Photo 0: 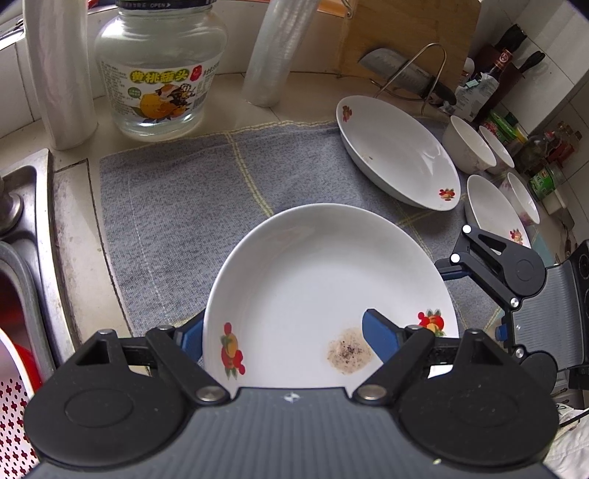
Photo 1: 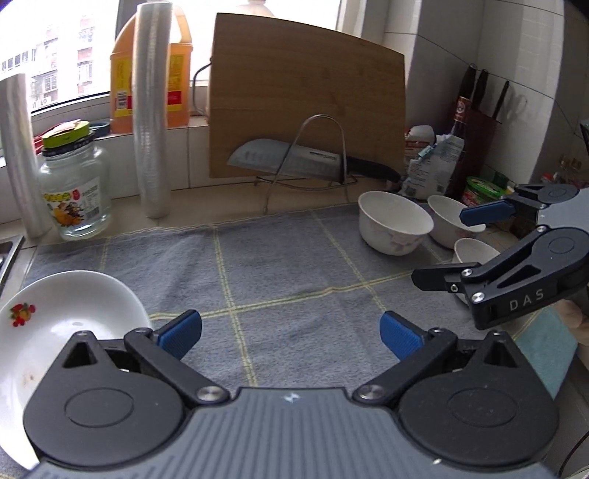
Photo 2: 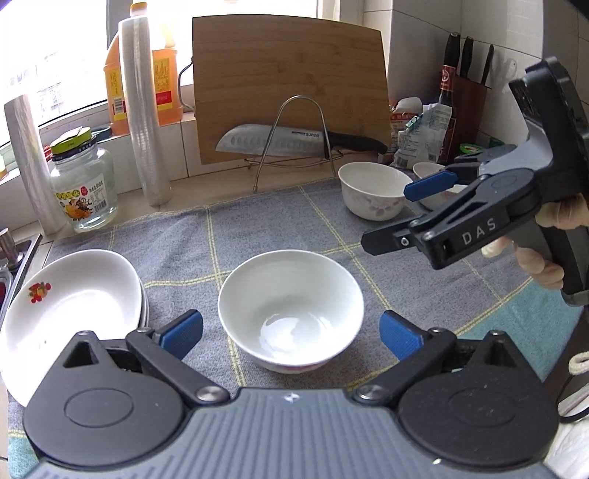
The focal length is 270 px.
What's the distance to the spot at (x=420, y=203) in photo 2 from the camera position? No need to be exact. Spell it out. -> Sixteen inches
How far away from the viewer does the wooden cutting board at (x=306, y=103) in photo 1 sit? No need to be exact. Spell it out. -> Fourteen inches
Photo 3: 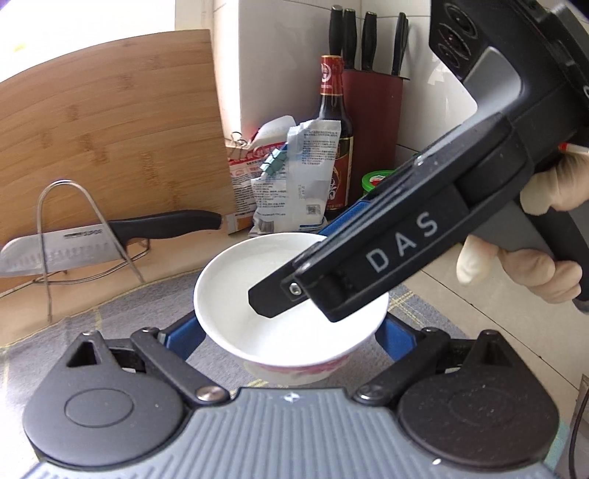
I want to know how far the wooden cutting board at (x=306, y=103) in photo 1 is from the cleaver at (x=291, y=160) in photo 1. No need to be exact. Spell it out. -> Four inches
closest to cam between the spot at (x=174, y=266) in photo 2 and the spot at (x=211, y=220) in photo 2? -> The spot at (x=174, y=266) in photo 2
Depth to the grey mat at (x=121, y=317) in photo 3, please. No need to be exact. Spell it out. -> Ten inches
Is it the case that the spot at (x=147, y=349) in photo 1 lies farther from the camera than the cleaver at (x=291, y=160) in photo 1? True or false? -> False
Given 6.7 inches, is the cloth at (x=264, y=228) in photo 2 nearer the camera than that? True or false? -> False
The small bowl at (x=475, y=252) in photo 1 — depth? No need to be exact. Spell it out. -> Thirteen inches
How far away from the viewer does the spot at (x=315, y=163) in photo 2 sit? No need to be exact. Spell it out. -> Eighteen inches
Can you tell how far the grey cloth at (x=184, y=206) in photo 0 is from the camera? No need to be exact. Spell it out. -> Eight inches
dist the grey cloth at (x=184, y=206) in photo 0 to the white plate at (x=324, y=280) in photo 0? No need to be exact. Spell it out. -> Five inches
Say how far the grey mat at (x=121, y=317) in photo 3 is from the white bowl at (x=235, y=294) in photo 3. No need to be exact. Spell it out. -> Seven inches
